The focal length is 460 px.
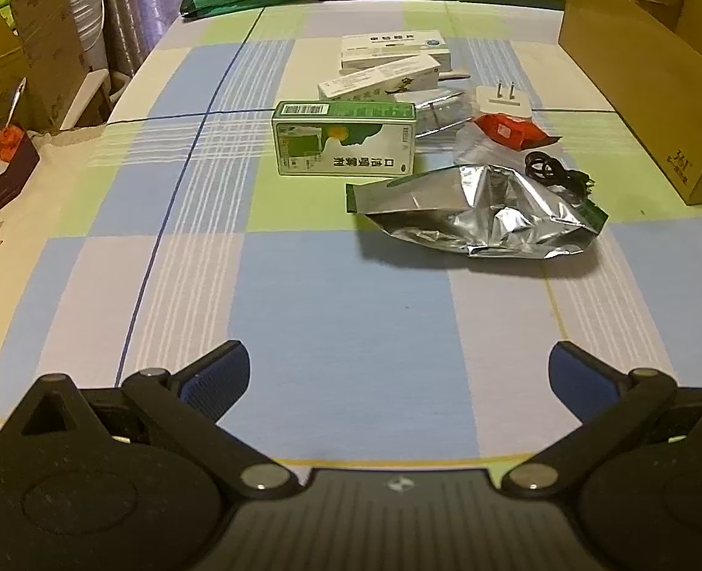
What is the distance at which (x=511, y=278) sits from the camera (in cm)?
31.1

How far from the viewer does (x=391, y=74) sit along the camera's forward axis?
41.4 centimetres

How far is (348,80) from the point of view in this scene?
0.41m

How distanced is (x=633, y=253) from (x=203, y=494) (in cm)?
36.0

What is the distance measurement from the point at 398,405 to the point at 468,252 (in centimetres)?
11.3

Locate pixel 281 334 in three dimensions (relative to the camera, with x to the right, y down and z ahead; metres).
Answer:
(-0.045, 0.032, 0.295)

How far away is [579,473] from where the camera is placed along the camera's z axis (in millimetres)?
61

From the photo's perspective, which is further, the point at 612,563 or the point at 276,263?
the point at 276,263

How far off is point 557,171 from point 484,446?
0.21 meters

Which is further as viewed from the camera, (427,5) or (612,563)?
(427,5)

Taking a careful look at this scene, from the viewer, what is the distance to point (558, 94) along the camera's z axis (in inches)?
18.04

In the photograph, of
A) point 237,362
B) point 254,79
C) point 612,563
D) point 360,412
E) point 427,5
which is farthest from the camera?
point 427,5

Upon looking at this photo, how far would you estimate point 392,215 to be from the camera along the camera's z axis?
0.965 ft

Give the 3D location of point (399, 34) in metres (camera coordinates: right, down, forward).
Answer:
(0.052, -0.295, 0.486)

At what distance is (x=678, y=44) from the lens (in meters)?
0.30

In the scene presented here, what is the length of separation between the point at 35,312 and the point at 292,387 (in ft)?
0.73

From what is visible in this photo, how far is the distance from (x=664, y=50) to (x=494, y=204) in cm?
25.9

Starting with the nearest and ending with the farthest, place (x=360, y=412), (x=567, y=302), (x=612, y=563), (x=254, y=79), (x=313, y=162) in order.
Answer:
(x=612, y=563)
(x=360, y=412)
(x=567, y=302)
(x=313, y=162)
(x=254, y=79)

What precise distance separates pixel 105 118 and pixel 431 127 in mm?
1354

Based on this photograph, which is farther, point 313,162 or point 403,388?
point 313,162

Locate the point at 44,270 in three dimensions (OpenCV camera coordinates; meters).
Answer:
(-0.264, -0.005, 0.332)

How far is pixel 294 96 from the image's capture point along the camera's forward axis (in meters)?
0.46

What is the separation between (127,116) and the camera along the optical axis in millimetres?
455
